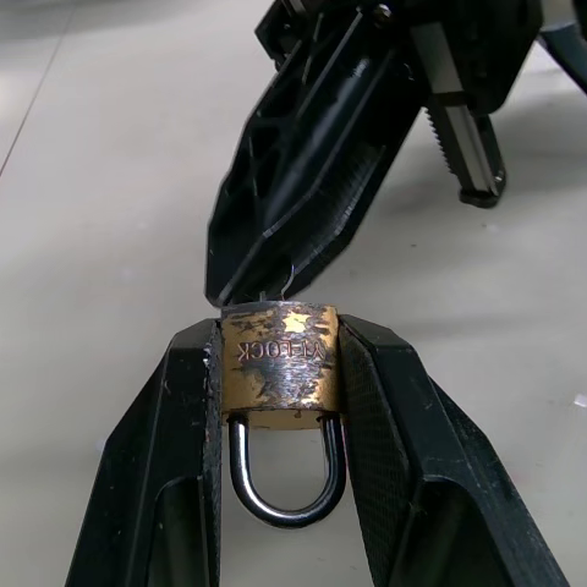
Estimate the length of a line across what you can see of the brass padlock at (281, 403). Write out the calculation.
Actual span: about 4.1 cm
Edge pixels: (276, 301), (288, 526)
Span in pixels = sqrt((288 - 276)^2 + (526 - 301)^2) = 225 px
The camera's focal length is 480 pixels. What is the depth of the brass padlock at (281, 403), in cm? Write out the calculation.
Depth = focal length * actual span / span in pixels = 480 * 4.1 / 225 = 8.7 cm
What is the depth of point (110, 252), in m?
0.257
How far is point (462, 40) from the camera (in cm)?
10.0
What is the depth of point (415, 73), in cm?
11.1
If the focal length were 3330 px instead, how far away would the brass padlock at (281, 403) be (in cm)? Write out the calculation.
Depth = focal length * actual span / span in pixels = 3330 * 4.1 / 225 = 60.7 cm
